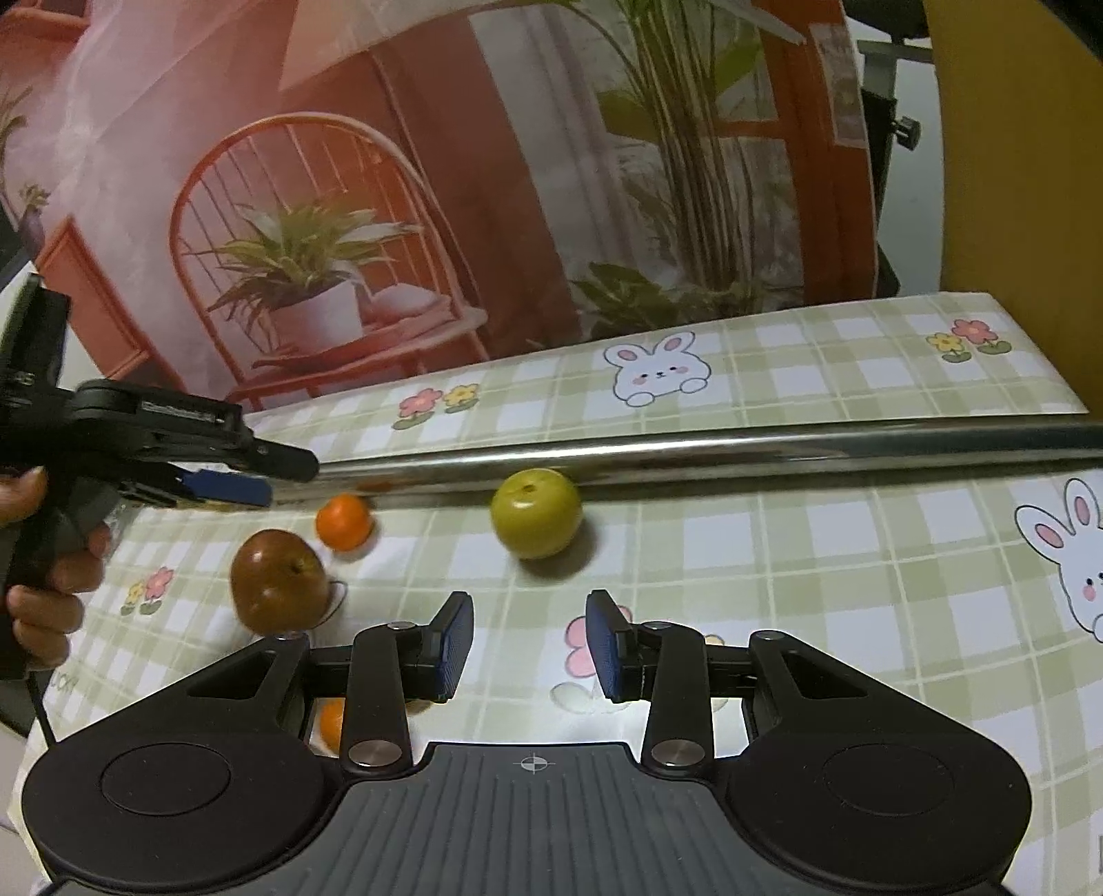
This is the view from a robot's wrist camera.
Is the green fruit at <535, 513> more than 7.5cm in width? No.
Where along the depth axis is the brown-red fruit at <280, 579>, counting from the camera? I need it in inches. 10.4in.
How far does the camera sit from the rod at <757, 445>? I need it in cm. 24.7cm.
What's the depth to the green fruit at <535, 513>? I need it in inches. 9.9in.
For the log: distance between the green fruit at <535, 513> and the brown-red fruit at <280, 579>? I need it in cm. 14.9cm.
